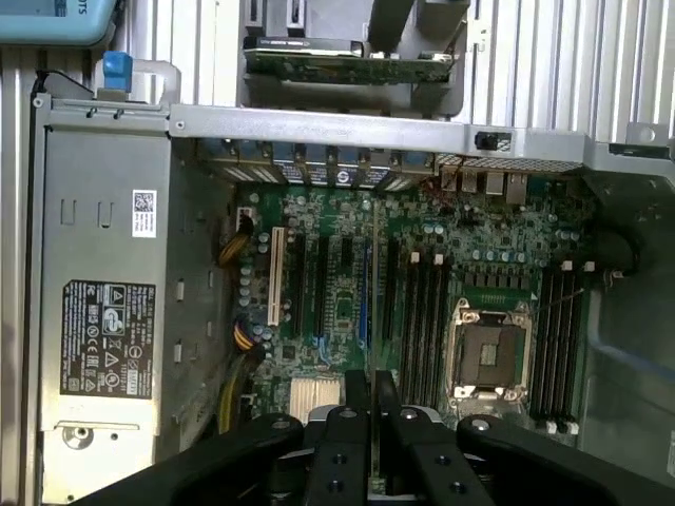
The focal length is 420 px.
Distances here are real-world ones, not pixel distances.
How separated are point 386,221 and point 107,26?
29.1 centimetres

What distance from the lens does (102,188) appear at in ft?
0.724

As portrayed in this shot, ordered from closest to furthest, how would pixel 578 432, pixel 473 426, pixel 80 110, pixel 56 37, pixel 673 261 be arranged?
1. pixel 473 426
2. pixel 80 110
3. pixel 673 261
4. pixel 56 37
5. pixel 578 432

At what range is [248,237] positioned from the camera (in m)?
0.307

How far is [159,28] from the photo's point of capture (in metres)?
0.379

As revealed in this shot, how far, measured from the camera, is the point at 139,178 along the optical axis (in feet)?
0.725

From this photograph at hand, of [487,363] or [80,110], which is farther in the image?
[487,363]

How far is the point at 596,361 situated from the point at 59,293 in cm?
41.7

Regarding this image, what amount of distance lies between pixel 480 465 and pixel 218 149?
22.0 cm

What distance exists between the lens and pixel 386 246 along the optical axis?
0.373 meters

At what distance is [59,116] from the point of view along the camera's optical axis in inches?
8.47

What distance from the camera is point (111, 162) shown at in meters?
0.220

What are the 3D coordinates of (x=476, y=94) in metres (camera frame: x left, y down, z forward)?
(-0.132, -0.155, 0.390)

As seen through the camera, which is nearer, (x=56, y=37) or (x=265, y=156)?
(x=265, y=156)

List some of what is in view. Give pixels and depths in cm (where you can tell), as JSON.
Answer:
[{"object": "ram", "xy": [374, 295]}, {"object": "motherboard", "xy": [339, 285], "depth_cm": 37.4}]

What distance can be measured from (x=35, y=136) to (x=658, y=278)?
0.417 meters

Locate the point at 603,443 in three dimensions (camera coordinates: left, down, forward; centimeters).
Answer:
(-22.8, 15.8, 35.0)

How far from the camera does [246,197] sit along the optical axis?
14.49 inches
